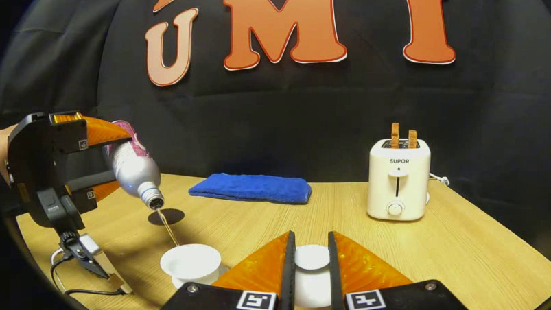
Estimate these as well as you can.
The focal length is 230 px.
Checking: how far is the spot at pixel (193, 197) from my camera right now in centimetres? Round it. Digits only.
64
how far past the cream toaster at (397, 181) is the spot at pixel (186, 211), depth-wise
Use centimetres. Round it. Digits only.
19
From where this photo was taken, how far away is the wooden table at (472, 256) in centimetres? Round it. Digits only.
20
